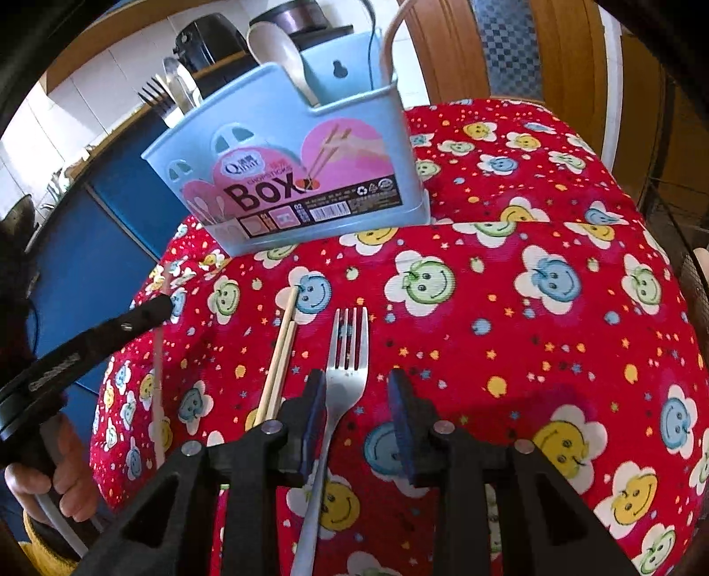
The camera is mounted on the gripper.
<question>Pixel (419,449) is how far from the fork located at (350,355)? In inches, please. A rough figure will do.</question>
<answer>3 in</answer>
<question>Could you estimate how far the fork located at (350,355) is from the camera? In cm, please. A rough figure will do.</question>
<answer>14 cm</answer>
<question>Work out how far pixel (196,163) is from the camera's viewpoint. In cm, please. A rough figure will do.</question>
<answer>14 cm</answer>
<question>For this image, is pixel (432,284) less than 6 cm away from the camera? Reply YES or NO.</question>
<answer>NO</answer>
